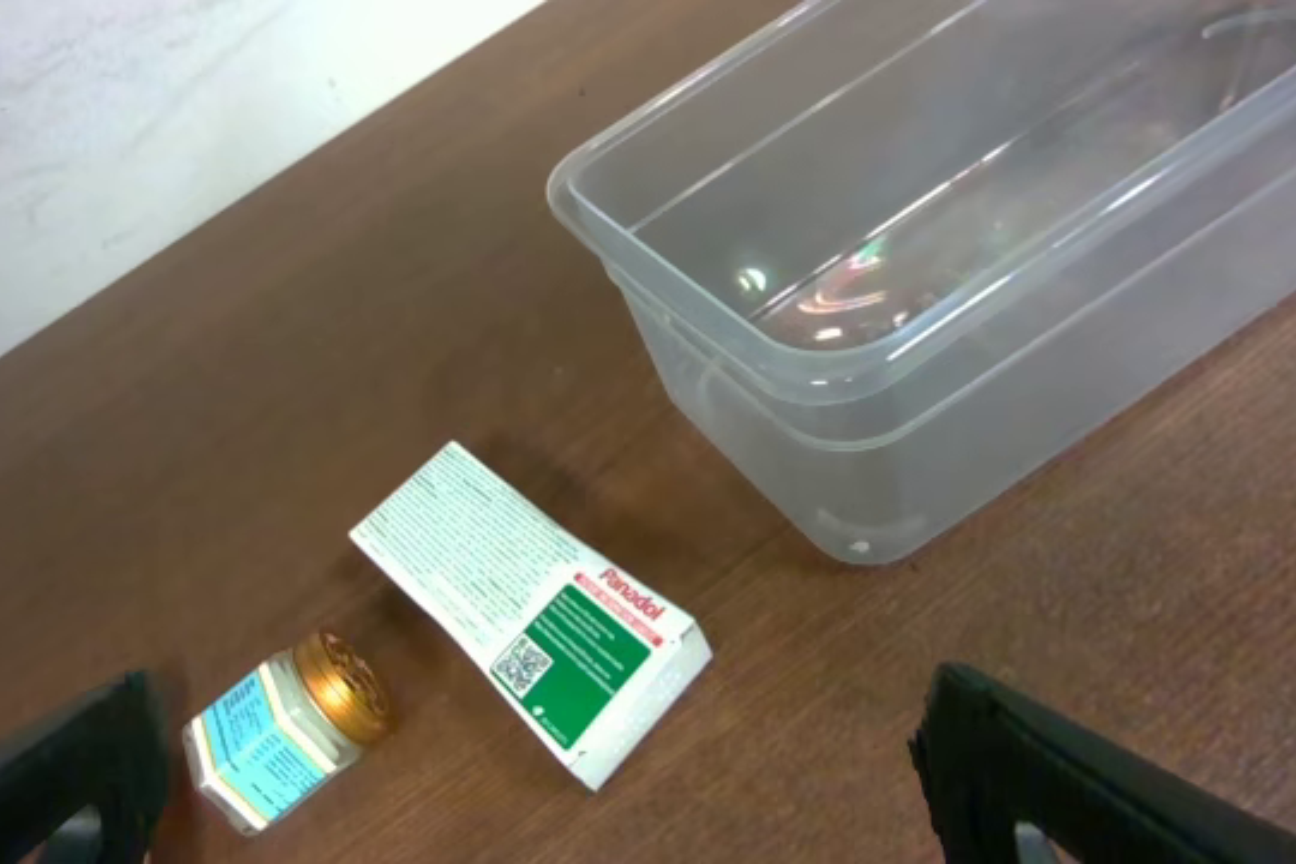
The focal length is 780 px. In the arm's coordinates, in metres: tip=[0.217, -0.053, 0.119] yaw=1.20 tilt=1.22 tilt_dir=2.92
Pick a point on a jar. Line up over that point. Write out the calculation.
Jar: at (294, 723)
Spot straight below the gripper: below the image
Error right in the image ≈ -0.113 m
Error up in the image ≈ 0.048 m
Image right, in the arm's axes = (cos(yaw), sin(yaw)) = (cos(1.20), sin(1.20)) = (0.362, 0.932)
Image up, in the arm's axes = (-sin(yaw), cos(yaw)) = (-0.932, 0.362)
Move = error right · image right + error up · image up = -0.113 · (0.362, 0.932) + 0.048 · (-0.932, 0.362) = (-0.086, -0.088) m
New position = tip + move = (0.217, -0.053) + (-0.086, -0.088) = (0.131, -0.141) m
Distance to move = √((-0.086)² + (-0.088)²) = 0.123 m
Lined up to begin with (within 0.02 m)? 0.123 ≥ 0.02, so no
